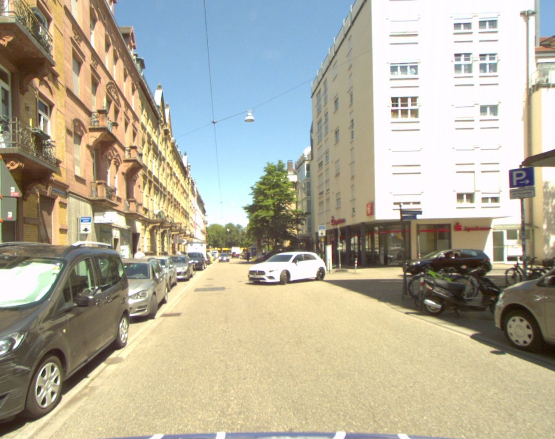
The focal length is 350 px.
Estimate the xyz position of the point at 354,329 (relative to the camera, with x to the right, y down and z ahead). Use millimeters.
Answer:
(1541, 2291, 7527)

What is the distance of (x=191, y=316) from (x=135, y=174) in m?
18.0

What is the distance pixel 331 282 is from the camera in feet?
56.3

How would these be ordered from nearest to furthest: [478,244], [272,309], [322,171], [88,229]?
[272,309]
[88,229]
[478,244]
[322,171]

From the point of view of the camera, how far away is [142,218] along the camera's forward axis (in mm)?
26818

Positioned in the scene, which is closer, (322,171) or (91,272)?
(91,272)

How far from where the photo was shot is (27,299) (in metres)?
3.07

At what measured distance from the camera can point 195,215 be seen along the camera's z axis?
78.1m

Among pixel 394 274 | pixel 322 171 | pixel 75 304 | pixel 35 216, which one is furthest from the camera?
pixel 322 171

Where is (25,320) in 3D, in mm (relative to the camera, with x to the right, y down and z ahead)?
(-2312, 919, 2854)

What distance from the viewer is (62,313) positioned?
3.22m

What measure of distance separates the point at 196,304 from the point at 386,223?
63.3 ft

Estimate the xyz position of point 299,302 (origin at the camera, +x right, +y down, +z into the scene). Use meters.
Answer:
(0.59, 2.58, 10.94)

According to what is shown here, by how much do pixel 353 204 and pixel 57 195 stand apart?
2062 cm

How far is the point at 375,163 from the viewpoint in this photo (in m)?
24.4

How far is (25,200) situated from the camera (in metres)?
10.7

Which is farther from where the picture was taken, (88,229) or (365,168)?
(365,168)

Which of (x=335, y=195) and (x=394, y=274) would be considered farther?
(x=335, y=195)

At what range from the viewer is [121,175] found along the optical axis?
21.8 meters

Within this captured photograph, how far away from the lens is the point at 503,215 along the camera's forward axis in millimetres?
24709

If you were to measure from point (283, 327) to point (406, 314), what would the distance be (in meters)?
3.64

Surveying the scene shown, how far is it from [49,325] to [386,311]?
335 inches

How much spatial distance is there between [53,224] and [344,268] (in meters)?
19.5
